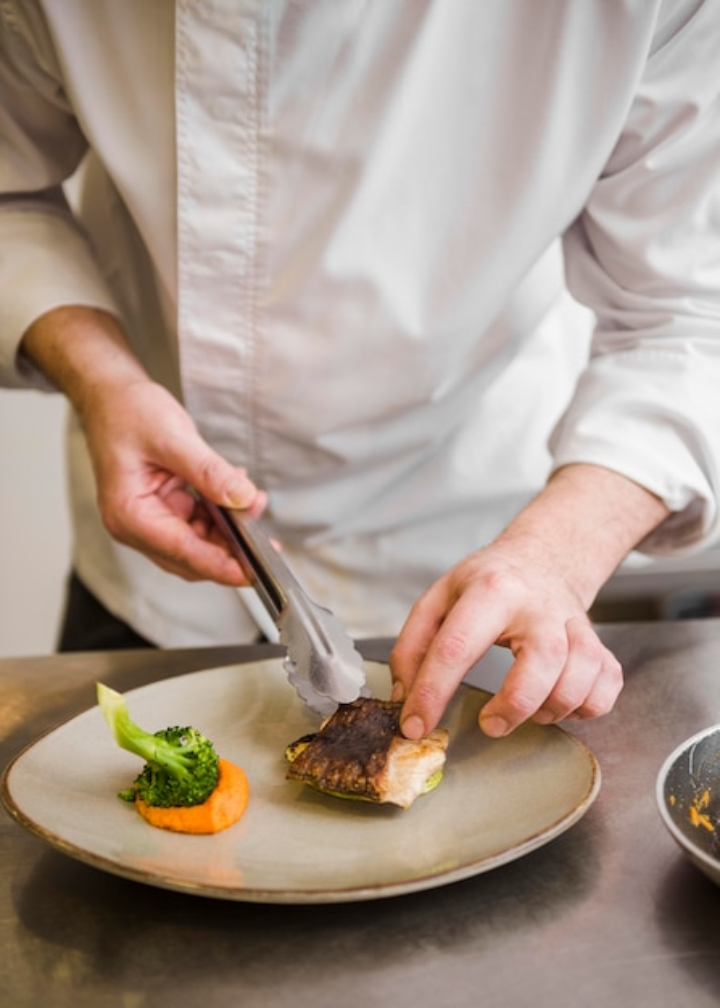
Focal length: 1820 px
Prompt: Determine whether the broccoli floret at (163, 757) is wider than 29 millimetres. Reply YES or NO.
Response: YES.

Prompt: What depth would a depth sensor at the camera report for the metal tongs at (295, 617), in millimeters? Number only.
Response: 928

Prompt: To grasp the cooked fish fillet at (368, 756), what opening width is needed, in millimeters? Number only.
Response: 48

Prompt: Compute the depth of the cooked fish fillet at (368, 756) in camera coordinates. (Unit: millimeters) Number only.
Response: 860

Prompt: What is the true length of the broccoli floret at (163, 757), not its size in pixels, in millimeters? Number only.
Response: 71

Prompt: how long is the cooked fish fillet at (368, 756)
(Unit: millimeters) Number only.
Response: 75

